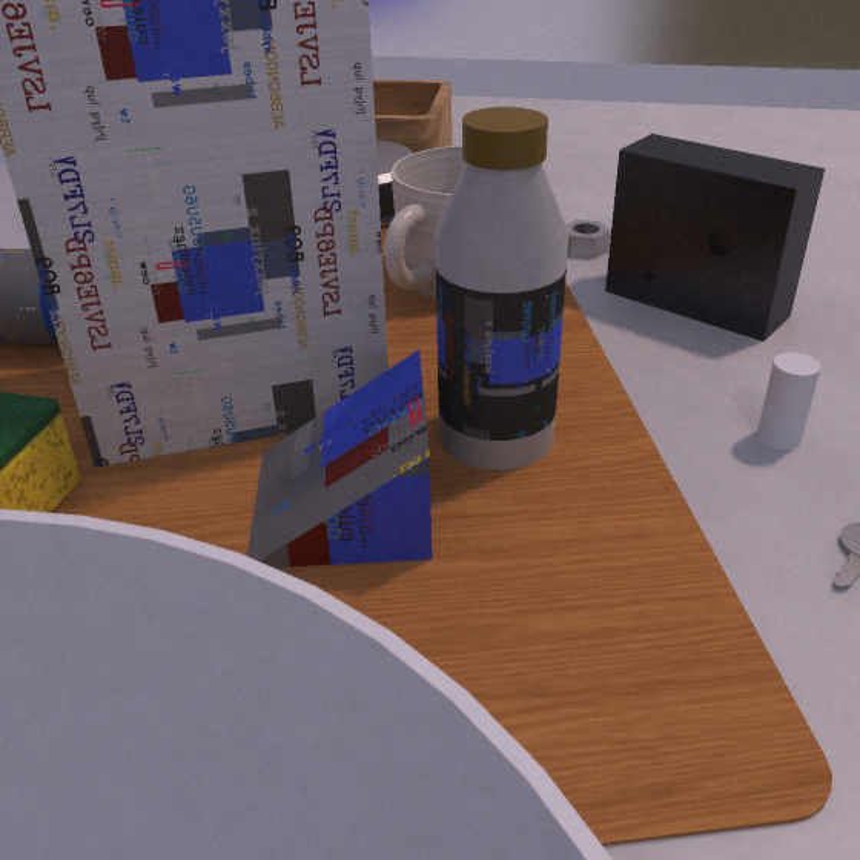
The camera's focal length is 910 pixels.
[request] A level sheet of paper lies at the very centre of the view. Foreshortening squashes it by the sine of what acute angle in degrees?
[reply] 35 deg
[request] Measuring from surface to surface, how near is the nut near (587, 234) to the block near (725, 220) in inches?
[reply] 1.1 inches
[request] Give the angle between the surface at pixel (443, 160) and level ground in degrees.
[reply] 89 deg
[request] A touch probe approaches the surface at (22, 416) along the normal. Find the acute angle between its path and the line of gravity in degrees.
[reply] 0 deg
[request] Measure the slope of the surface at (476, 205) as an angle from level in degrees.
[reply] 66 deg
